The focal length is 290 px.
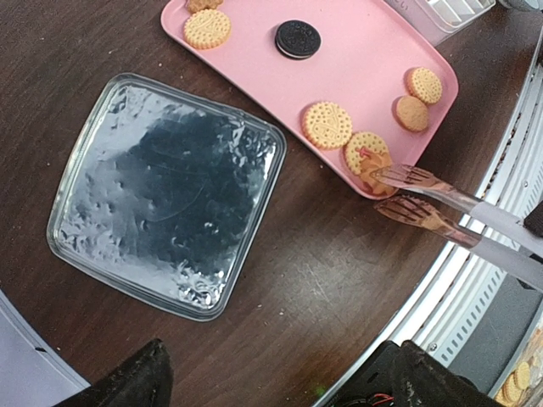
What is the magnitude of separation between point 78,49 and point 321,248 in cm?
33.4

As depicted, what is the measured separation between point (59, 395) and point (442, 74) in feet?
1.967

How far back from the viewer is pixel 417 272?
0.282 metres

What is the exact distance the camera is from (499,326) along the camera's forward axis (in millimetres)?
304

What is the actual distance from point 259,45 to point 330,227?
0.637 feet

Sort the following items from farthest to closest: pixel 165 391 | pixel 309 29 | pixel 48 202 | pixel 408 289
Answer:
pixel 408 289 → pixel 309 29 → pixel 48 202 → pixel 165 391

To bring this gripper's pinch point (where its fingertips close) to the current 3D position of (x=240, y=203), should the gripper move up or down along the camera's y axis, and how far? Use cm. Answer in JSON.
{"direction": "up", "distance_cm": 6.1}

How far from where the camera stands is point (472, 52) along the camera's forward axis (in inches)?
12.22

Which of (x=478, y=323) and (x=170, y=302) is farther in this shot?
(x=478, y=323)

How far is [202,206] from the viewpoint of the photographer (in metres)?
0.243

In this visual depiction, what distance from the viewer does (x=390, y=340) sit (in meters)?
0.275

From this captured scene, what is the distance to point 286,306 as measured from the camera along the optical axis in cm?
25.6

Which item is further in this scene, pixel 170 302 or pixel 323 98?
pixel 323 98

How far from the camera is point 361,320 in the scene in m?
0.269

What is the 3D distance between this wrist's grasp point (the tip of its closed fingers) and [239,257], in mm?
159

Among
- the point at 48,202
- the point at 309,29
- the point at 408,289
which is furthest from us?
the point at 408,289

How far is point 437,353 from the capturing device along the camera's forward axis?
0.931 ft

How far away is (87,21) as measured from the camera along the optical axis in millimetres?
223

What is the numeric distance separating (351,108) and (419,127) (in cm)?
8.1

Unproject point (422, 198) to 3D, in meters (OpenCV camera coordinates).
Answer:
(0.154, -0.015, 0.281)

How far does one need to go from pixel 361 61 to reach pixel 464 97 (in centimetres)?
15.8

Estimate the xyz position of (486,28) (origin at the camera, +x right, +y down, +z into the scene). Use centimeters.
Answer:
(34.8, -30.9, 32.2)

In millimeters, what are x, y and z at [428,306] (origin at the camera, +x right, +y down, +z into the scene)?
(170, 107, 284)

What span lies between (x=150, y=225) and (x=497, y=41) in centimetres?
57.9

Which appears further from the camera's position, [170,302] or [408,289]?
[408,289]

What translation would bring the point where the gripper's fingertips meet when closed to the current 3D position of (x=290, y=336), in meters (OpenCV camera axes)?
(0.010, 0.066, 0.163)

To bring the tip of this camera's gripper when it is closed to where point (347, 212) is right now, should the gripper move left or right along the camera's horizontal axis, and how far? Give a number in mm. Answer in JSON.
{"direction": "right", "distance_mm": 64}
